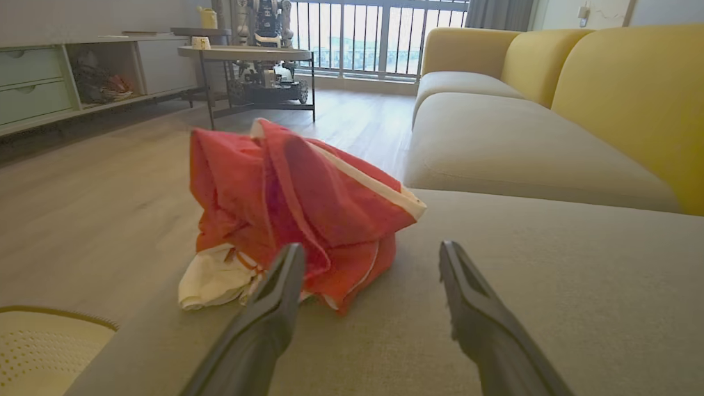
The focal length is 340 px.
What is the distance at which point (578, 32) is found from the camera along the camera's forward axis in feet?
5.126

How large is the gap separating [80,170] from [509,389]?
6.613 ft

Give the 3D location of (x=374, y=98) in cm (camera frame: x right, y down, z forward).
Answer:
(24.2, -102.9, 360.2)

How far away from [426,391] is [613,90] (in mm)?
1245

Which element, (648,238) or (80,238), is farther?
(80,238)

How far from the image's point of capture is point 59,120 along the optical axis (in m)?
1.765

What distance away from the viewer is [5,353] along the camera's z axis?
592 millimetres

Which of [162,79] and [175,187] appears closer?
[175,187]

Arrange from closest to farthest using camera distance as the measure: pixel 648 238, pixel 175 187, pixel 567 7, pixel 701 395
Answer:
1. pixel 701 395
2. pixel 648 238
3. pixel 175 187
4. pixel 567 7

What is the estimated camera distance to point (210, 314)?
0.941 feet

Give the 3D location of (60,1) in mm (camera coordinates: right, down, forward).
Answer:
(-1742, -1174, 2102)

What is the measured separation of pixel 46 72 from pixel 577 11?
306.4 cm

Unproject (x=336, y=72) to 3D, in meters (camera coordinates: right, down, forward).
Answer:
(-0.178, -1.491, 4.186)

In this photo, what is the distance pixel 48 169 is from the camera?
160.4 centimetres

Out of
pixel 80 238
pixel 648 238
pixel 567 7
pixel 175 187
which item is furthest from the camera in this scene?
pixel 567 7

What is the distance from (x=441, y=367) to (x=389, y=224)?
0.119 metres

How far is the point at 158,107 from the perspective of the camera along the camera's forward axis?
278.6cm

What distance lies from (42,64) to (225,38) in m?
1.533

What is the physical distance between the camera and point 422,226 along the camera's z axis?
40.6 cm

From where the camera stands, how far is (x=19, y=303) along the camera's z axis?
0.840 metres

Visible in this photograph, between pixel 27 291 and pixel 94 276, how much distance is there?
0.153m

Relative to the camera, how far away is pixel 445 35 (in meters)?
2.804

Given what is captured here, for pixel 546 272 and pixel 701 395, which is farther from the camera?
pixel 546 272
